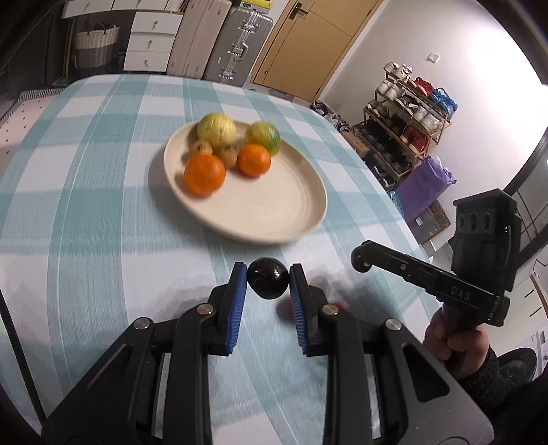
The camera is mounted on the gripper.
What's the range from the camera to the cream oval plate at <274, 219>? Measure in centimeters. Roughly is fine. Leave out the unit. 25
Nearer to camera: the point at <397, 79>, or the point at <320, 376>? point at <320, 376>
How far from the camera would you say the point at <244, 361> is? Measure in centimeters. Roughly is fine. Leave out the unit. 14
What distance separates the cream oval plate at <274, 219> from the point at <136, 300>? Measure in centimeters. Roughly is fine. Leave out the unit. 17
What's the distance to the point at <294, 238> from the camera position? Measure in centimeters. Roughly is fine. Leave out the unit. 21
Which is at less depth: the point at <343, 175> or the point at <208, 330>? point at <208, 330>
In three-dimensional space, how far apart are the point at <343, 175> and the point at <244, 361>? Measure in centimeters. Roughly is fine. Leave out the unit. 38
What's the depth of the point at <136, 300> in this frame? Measure in centimeters. Roughly is fine. Leave out the unit. 14
